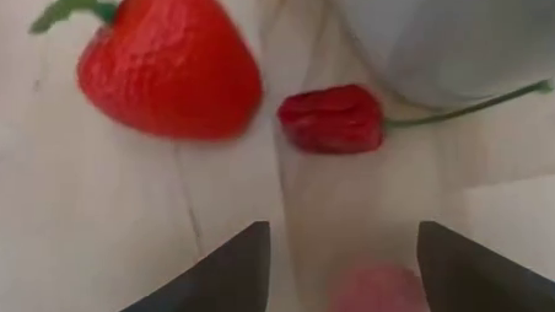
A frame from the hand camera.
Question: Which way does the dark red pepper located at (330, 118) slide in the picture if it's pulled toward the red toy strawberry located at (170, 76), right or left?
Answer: left

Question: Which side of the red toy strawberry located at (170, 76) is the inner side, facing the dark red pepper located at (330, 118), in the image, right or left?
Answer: right

